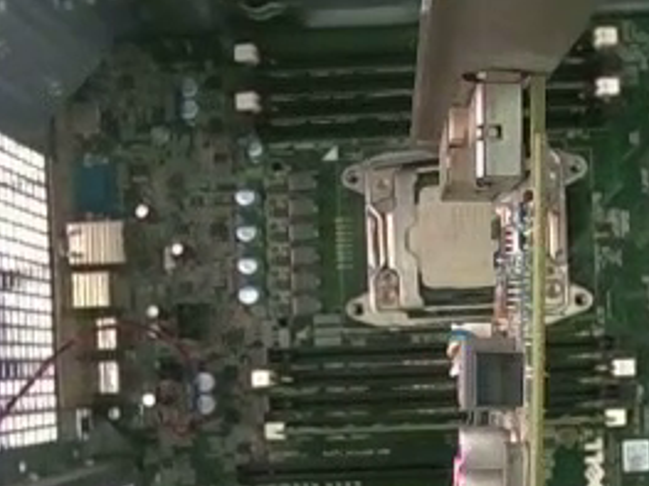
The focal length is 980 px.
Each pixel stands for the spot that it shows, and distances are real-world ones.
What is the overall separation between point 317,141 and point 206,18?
6.6 cm

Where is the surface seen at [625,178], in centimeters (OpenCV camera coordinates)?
(12.6, -2.7, 40.4)

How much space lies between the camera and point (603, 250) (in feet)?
1.319

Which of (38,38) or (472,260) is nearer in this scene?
(38,38)

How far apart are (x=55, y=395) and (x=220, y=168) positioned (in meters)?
0.117

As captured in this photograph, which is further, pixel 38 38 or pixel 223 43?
pixel 223 43

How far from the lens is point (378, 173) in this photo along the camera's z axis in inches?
16.27

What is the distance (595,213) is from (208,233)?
164 mm

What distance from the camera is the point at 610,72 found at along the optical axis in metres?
0.400

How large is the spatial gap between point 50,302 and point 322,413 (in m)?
0.116

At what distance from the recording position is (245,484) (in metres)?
0.408

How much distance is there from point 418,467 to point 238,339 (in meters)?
0.094

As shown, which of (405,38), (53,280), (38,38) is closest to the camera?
(38,38)

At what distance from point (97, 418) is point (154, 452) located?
28mm

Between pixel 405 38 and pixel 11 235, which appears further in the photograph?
pixel 405 38

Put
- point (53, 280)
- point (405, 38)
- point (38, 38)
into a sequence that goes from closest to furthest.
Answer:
point (38, 38) < point (53, 280) < point (405, 38)

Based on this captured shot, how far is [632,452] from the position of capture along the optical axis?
389 millimetres

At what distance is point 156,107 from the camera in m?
0.436

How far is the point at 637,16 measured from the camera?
41.1cm

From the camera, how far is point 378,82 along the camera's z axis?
0.421 meters

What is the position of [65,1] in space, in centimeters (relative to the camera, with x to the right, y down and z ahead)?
(-8.7, -8.1, 35.4)

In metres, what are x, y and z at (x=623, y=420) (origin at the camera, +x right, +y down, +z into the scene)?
(0.119, 0.070, 0.373)

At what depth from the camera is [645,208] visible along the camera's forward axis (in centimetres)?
40.2
